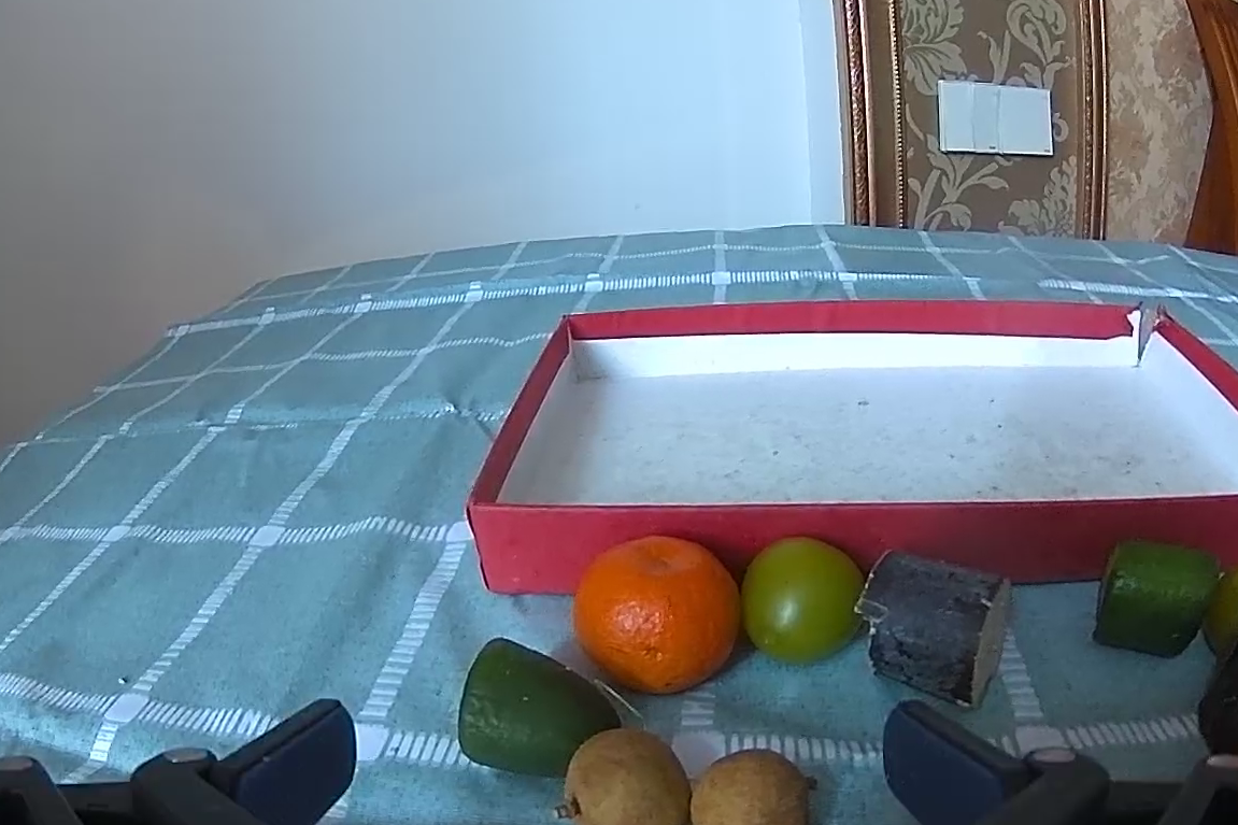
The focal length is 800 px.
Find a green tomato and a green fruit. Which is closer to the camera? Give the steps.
Green tomato: at (800, 585), depth ≈ 20.3 cm
Green fruit: at (525, 712), depth ≈ 17.7 cm
Depths: 17.7 < 20.3
Closer to the camera: green fruit
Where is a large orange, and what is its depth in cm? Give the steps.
Pixel: (656, 614)
Endpoints: (573, 614), (740, 614)
Apparent size = 740 - 573 = 167 px
Real size ≈ 4.3 cm
Depth = focal length * real size / apparent size = 800 * 4.3 / 167 = 20.6 cm
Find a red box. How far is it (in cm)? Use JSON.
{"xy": [1015, 440], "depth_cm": 30.9}
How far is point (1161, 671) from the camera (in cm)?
19.0
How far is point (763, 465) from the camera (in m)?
0.31
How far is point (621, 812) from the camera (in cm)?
15.7
